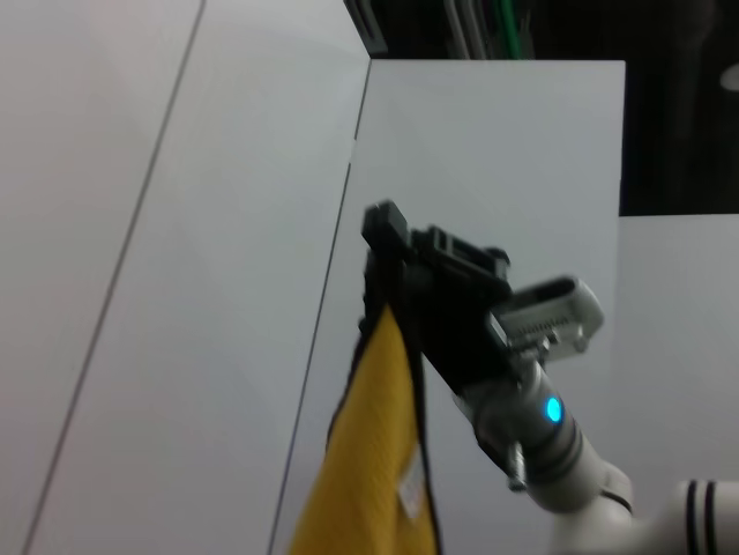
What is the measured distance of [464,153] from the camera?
104.5 cm

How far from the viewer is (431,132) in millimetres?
1070

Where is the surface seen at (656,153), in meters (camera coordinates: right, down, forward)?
(1.840, -0.799, 4.433)

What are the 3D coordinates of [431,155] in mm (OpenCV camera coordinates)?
(104, -188, 1052)

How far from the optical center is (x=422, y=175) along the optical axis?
3.409ft

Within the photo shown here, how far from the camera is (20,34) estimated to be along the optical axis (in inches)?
20.11

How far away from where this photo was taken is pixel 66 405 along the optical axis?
543 mm

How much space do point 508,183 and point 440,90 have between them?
202 mm

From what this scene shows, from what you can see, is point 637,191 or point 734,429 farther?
point 637,191

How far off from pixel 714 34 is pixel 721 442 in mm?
2836

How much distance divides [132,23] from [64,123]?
0.414ft

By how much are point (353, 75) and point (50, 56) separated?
0.62 m

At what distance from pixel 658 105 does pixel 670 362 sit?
9.972 feet

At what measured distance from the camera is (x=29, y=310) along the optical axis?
20.16 inches

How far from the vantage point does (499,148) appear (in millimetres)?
1038

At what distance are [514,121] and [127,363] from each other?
0.69 meters

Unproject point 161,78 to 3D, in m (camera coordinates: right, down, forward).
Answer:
(-0.184, -0.186, 0.650)

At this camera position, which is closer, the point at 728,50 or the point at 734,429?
the point at 734,429

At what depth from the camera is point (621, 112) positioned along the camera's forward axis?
1.04 metres

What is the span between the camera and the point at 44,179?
0.53 m

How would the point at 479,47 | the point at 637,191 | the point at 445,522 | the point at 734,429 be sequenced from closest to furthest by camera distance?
the point at 445,522
the point at 734,429
the point at 479,47
the point at 637,191

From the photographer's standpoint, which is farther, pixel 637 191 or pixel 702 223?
pixel 637 191

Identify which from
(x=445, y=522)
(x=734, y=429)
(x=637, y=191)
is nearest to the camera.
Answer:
(x=445, y=522)
